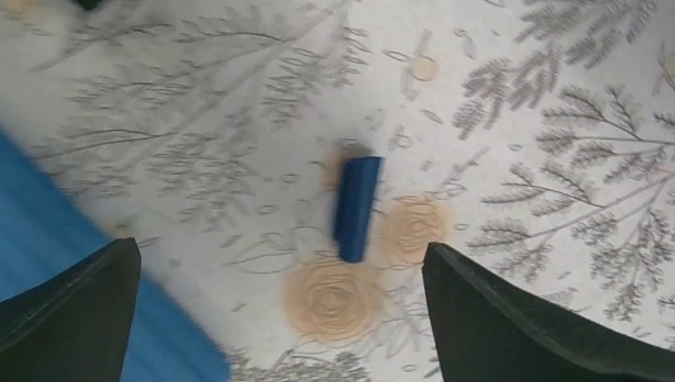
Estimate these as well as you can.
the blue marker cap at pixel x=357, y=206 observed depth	210 mm.
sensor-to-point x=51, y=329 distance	88 mm.
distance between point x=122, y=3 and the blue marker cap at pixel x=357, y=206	113 mm.
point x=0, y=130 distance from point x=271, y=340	133 mm.
